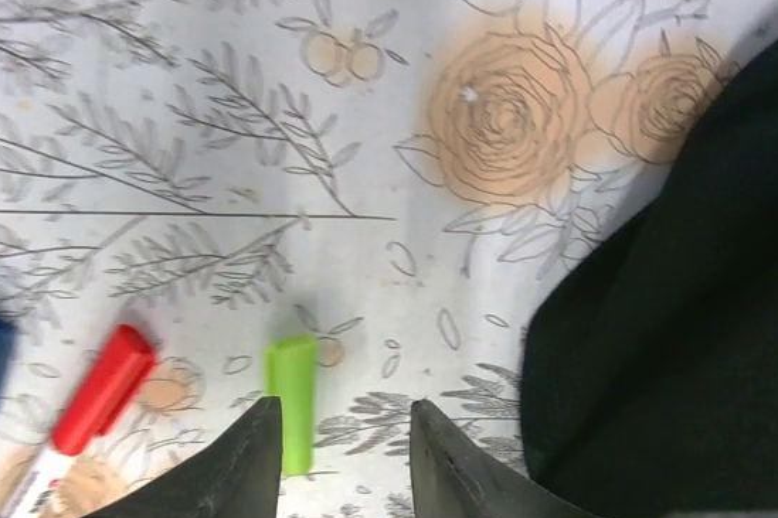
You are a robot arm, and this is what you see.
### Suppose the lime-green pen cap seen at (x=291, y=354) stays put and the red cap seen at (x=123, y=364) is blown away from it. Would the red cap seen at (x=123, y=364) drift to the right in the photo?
no

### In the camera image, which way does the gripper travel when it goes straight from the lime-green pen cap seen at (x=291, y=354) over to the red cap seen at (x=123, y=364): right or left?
left

